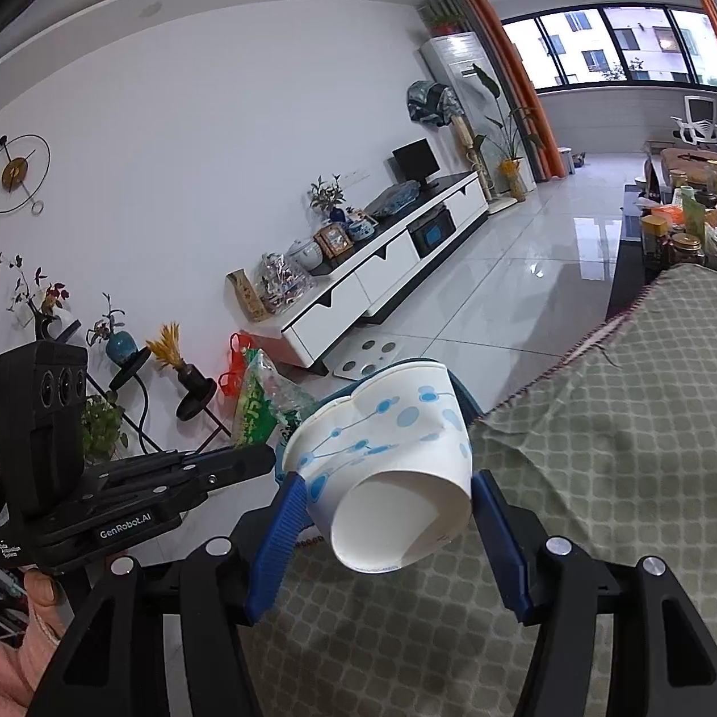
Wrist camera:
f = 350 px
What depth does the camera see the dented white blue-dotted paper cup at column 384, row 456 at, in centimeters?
11.1
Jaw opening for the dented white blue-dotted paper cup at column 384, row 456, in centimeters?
6.4
